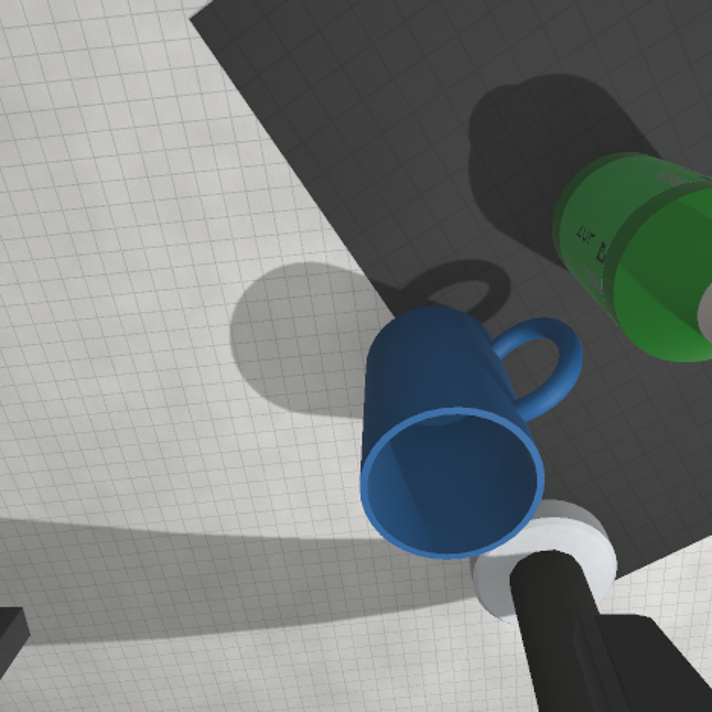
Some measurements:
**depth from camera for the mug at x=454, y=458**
13.1 in.

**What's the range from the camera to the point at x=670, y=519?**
15.9 in.

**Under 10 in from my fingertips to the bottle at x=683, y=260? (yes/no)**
Yes.

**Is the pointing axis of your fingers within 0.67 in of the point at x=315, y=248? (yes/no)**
No.

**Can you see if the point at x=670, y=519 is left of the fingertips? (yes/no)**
No.

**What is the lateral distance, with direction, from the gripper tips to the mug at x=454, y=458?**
Right 1.5 in.

